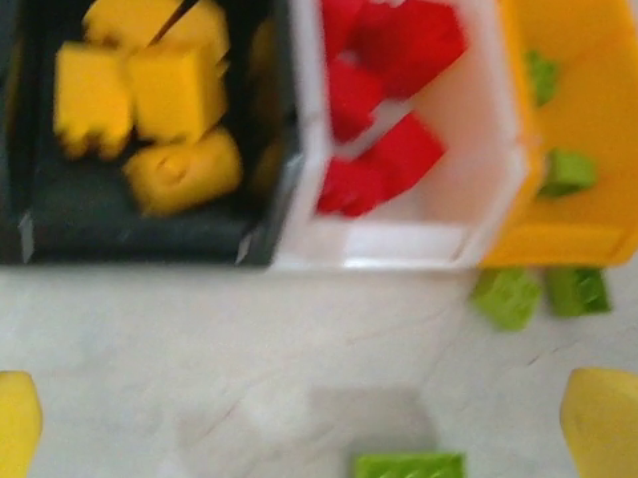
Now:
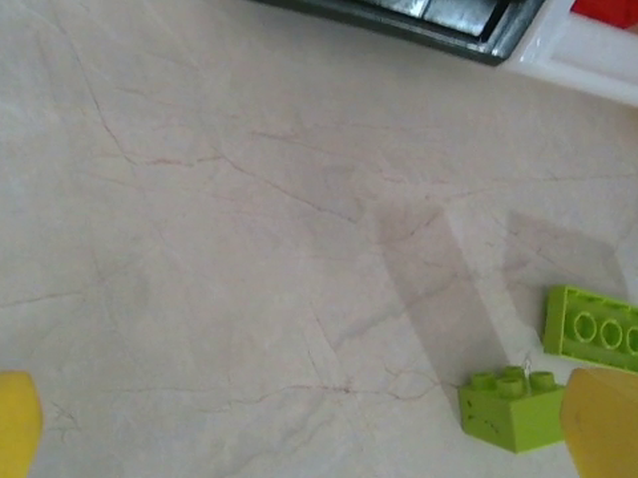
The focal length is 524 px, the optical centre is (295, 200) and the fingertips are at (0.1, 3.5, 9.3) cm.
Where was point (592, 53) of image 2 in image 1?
[346, 245]
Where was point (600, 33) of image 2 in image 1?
[349, 227]
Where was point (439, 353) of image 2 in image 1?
out of view
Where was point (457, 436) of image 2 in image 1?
out of view
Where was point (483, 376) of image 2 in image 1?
out of view
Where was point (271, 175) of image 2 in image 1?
[63, 407]
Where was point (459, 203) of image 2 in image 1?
[257, 389]
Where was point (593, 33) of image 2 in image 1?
[342, 228]
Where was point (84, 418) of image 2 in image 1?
out of view
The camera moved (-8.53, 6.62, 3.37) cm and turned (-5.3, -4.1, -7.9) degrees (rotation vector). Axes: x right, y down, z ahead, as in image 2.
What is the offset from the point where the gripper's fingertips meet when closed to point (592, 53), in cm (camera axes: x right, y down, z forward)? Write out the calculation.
In image 1: (346, 245)
Lens distortion: small
Without the rotation = (346, 245) rotated by (5.3, 4.1, 7.9) degrees = (380, 206)
Shift in x = 380 - 592 = -212 px
Pixels from centre = 380 - 295 = 85 px
Depth = (focal length * move right - pixels from centre * move ahead) / shift = (524 * (-8.53) - 85 * 3.37) / (-212) = (-4469.72 - 286.45) / (-212) = -4756.17 / (-212) = 22.4 cm
Right of the camera ~ 12.8 cm
Down from the camera ~ -6.4 cm
From the fingertips = (right, down, depth) - fingertips = (12.8, -6.4, 22.4) - (0.1, 3.5, 9.3) = (12.7, -9.9, 13.1) cm
Between the fingers? no
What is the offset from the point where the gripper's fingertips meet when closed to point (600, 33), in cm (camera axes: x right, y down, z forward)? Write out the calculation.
In image 1: (349, 227)
Lens distortion: small
Without the rotation = (349, 227) rotated by (5.3, 4.1, 7.9) degrees = (386, 188)
Shift in x = 386 - 600 = -214 px
Pixels from centre = 386 - 295 = 91 px
Depth = (focal length * move right - pixels from centre * move ahead) / shift = (524 * (-8.53) - 91 * 3.37) / (-214) = (-4469.72 - 306.67) / (-214) = -4776.39 / (-214) = 22.3 cm
Right of the camera ~ 13.1 cm
Down from the camera ~ -7.2 cm
From the fingertips = (right, down, depth) - fingertips = (13.1, -7.2, 22.3) - (0.1, 3.5, 9.3) = (13.0, -10.7, 13.0) cm
Between the fingers? no
